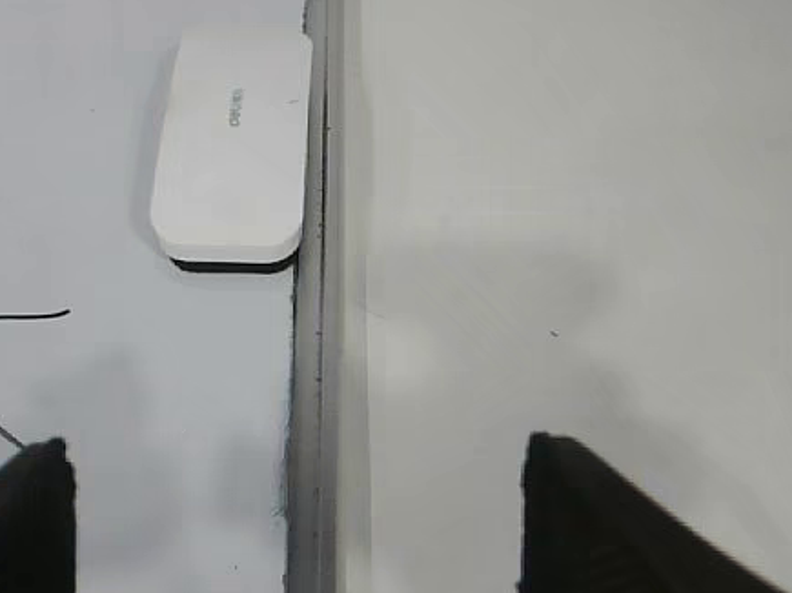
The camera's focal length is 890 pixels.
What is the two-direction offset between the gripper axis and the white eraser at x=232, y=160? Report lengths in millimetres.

21 millimetres to the left, 24 millimetres down.

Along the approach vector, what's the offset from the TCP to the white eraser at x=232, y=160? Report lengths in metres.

Approx. 0.26 metres.

